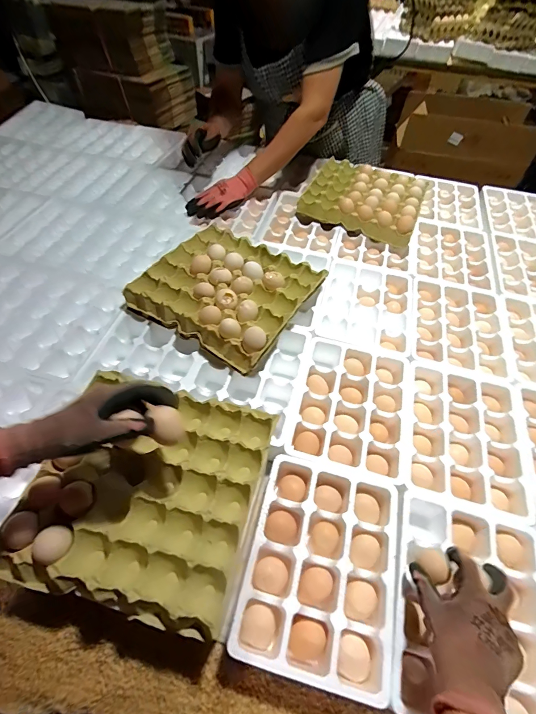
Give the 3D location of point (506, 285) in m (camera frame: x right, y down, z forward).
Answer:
(0.557, -0.168, 0.811)

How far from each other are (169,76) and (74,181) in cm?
53.3

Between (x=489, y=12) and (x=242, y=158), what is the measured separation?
2016 millimetres

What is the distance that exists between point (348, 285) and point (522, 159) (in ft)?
4.633

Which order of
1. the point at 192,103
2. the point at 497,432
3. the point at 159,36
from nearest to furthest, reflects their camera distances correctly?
the point at 497,432 → the point at 159,36 → the point at 192,103

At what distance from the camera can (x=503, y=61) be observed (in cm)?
192.7

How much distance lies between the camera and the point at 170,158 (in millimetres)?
1021

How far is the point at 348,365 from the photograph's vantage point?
662 millimetres

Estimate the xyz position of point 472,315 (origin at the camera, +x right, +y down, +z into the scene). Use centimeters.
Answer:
(43.9, -8.8, 74.3)

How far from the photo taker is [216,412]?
0.533 meters

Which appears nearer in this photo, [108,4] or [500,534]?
[500,534]

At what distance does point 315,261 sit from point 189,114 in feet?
2.942

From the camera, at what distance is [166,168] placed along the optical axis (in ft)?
3.245

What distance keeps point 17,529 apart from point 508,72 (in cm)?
294.5

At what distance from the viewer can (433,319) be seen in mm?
747

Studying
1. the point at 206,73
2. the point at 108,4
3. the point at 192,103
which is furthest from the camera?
the point at 206,73

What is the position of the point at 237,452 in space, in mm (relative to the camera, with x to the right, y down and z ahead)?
(-44, 135, 491)

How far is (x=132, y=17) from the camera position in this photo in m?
0.923

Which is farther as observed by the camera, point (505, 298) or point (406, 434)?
point (505, 298)

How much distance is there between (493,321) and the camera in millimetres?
725

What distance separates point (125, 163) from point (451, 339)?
0.944 m

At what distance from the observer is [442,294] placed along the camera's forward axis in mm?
759

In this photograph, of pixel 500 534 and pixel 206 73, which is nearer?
pixel 500 534
